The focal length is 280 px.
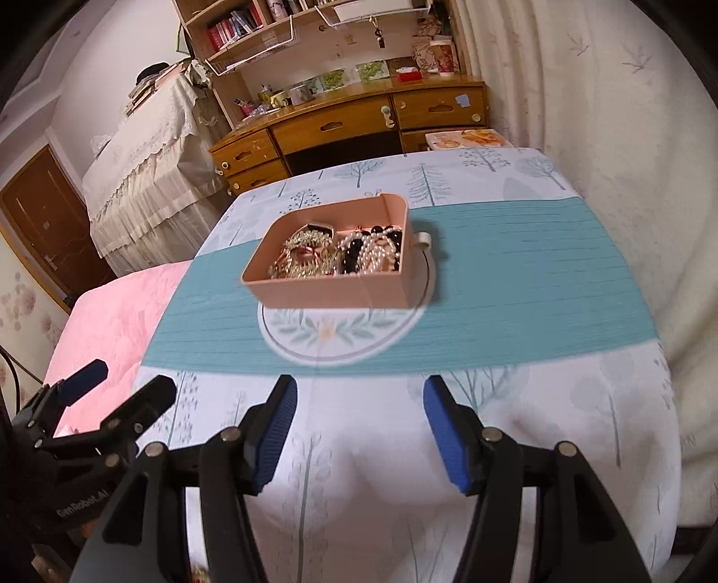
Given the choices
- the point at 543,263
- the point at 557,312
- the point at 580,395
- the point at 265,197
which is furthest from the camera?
the point at 265,197

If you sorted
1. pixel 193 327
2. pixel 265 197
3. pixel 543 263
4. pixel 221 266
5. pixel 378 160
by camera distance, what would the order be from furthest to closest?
pixel 265 197 > pixel 378 160 > pixel 221 266 > pixel 193 327 > pixel 543 263

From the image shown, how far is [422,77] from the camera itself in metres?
0.778

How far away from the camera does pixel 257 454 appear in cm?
7.1

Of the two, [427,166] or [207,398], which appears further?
[427,166]

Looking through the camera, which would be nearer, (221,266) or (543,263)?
(543,263)

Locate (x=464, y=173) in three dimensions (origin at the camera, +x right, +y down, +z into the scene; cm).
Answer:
(16.5, -21.4, 37.4)

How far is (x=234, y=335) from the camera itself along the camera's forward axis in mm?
297

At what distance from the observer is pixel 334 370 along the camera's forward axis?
23.6 cm

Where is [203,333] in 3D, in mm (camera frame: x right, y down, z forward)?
(-206, 32, 317)

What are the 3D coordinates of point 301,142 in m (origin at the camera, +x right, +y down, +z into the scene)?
(-0.236, -0.671, 0.942)

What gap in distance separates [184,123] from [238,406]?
1.406 meters

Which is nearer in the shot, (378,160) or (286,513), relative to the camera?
(286,513)

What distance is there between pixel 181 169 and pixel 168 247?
558 mm

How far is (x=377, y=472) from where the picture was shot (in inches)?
6.88

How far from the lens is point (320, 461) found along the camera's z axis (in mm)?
190

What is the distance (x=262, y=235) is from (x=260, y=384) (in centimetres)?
26.0

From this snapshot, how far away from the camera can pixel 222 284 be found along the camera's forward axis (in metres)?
0.366

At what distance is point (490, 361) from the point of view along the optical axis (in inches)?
7.92

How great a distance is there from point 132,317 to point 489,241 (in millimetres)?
963

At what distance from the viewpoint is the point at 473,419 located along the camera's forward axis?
0.085 m

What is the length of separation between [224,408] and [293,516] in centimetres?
13.0

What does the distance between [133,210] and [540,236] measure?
73.26 inches
